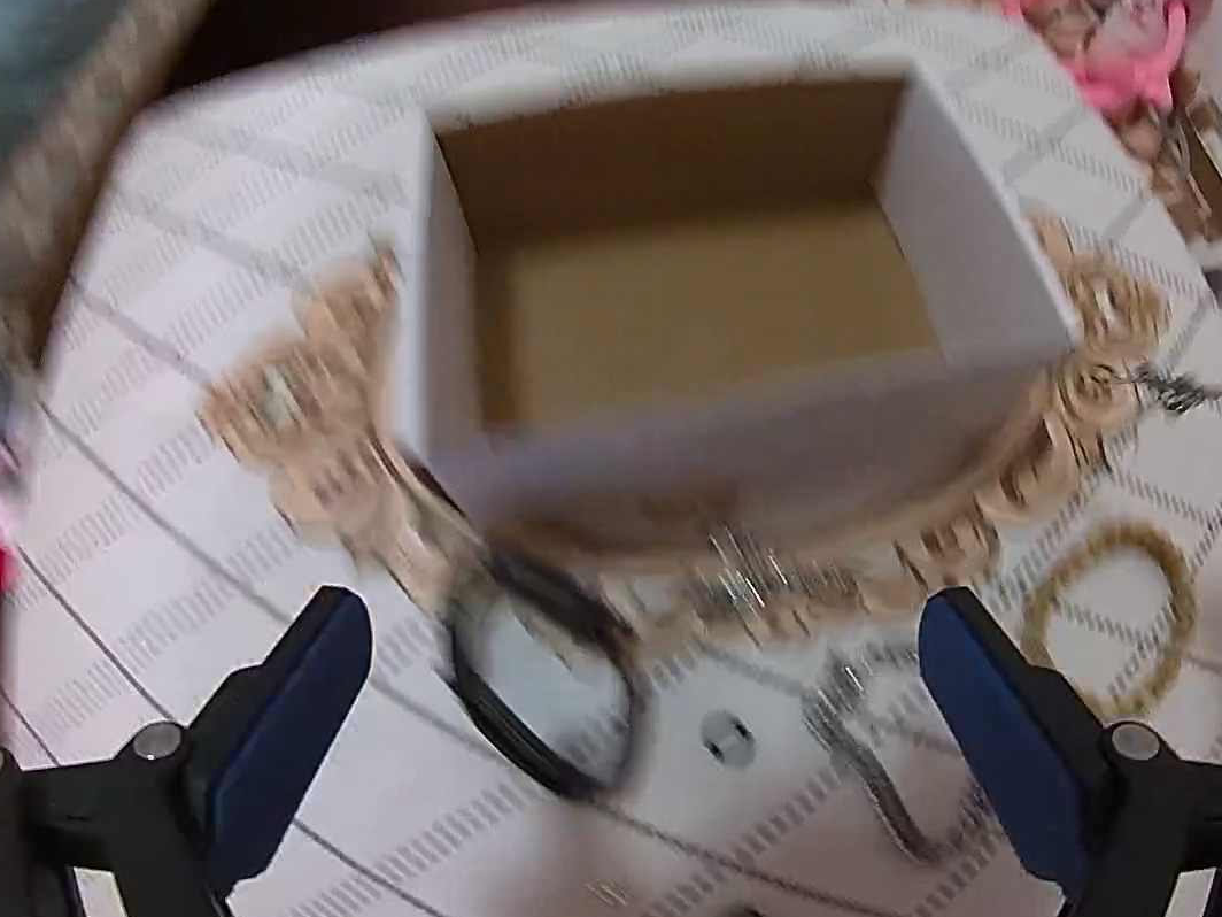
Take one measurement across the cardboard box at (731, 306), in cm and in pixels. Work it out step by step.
Actual size: about 14.7 cm
Opposite edges: (720, 89), (743, 524)
Size in pixels = sqrt((743 - 720)^2 + (524 - 89)^2) = 436 px
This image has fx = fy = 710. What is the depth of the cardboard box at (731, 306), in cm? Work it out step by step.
Distance = focal length * actual size / size in pixels = 710 * 14.7 / 436 = 23.9 cm
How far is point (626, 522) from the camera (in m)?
0.224
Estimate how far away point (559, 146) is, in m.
0.233
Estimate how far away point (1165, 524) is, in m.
0.213
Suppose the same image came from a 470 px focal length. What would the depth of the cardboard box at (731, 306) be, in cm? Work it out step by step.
Distance = focal length * actual size / size in pixels = 470 * 14.7 / 436 = 15.8 cm
